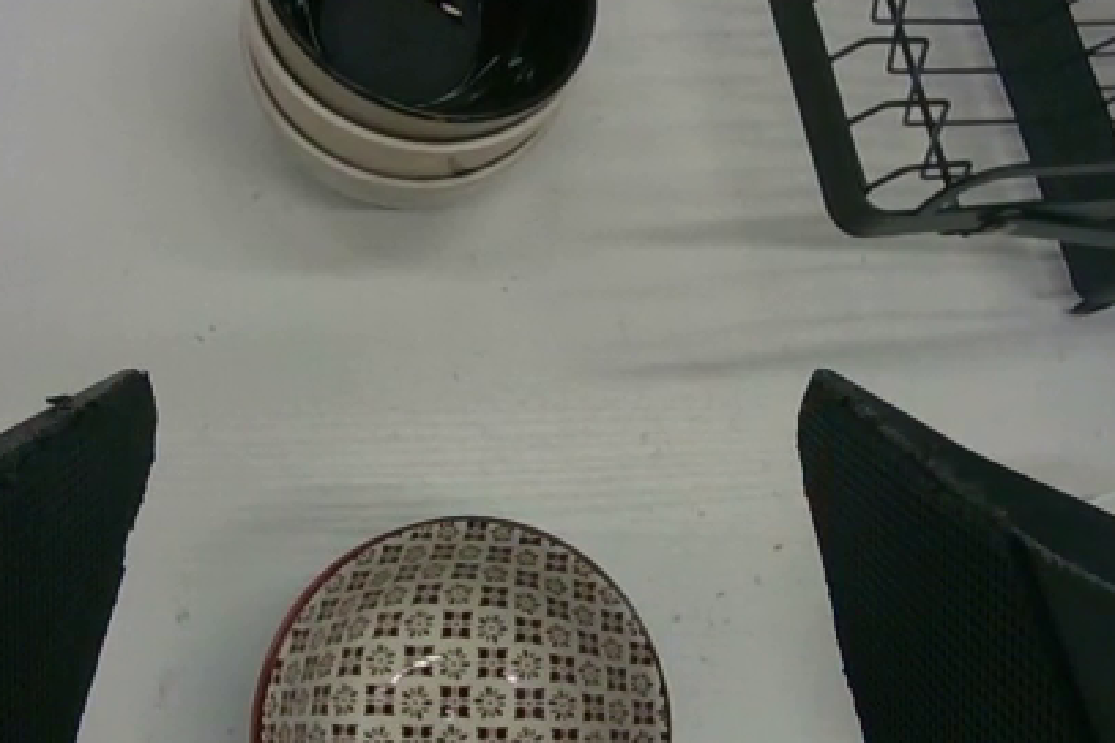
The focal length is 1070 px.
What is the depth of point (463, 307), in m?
0.414
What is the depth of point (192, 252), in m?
0.395
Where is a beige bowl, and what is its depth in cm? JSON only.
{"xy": [362, 148], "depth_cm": 34.1}
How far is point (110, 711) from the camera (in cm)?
33.7
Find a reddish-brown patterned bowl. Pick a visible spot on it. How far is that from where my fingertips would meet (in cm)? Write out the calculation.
Where the fingertips would meet: at (464, 449), depth ~ 14.8 cm
Reddish-brown patterned bowl: at (460, 727), depth ~ 33.8 cm
Ahead = object depth - fingertip depth = 33.8 - 14.8 = 19.0 cm
Right of the fingertips ~ -1.2 cm
Down from the fingertips ~ 12.1 cm
Distance = sqrt(ahead**2 + right**2 + down**2) = sqrt(19.0**2 + (-1.2)**2 + 12.1**2) = 22.6 cm
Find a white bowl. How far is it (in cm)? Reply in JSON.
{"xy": [400, 195], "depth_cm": 37.1}
